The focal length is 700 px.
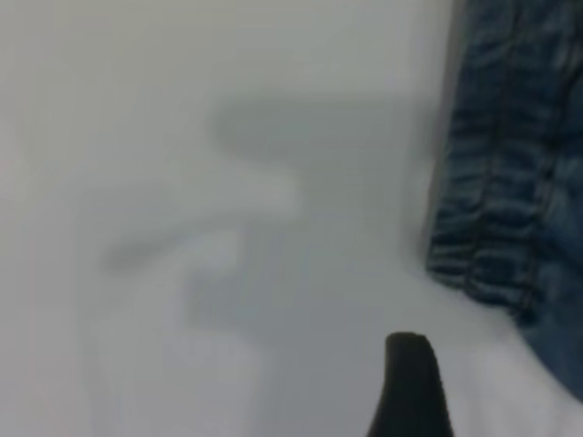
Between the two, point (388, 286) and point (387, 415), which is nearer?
point (387, 415)

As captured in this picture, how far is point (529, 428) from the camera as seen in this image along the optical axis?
0.258 meters

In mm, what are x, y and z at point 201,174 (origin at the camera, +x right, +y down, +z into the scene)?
(-34, -17, 264)

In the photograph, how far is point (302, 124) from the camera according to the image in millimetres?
265

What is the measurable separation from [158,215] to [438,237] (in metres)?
0.103

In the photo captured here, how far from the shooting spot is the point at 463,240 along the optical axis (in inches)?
9.93

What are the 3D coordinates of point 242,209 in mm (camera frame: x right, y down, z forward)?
(-18, -3, 263)

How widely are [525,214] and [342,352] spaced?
3.26 inches

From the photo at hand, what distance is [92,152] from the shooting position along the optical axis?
26.5 centimetres

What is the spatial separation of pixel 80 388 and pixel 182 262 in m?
0.058

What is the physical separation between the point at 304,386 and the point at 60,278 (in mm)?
97

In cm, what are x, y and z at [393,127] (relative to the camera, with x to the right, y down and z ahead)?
(3.8, -3.5, 26.5)

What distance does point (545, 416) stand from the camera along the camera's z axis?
0.847 ft

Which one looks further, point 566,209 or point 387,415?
point 566,209

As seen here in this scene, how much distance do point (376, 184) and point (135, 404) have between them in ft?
0.391

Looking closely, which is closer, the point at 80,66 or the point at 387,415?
the point at 387,415

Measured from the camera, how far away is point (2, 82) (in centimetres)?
26.6

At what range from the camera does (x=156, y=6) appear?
0.268 m

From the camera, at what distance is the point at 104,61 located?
0.267m

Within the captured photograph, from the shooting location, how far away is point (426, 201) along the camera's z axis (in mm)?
263

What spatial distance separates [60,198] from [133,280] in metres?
0.040
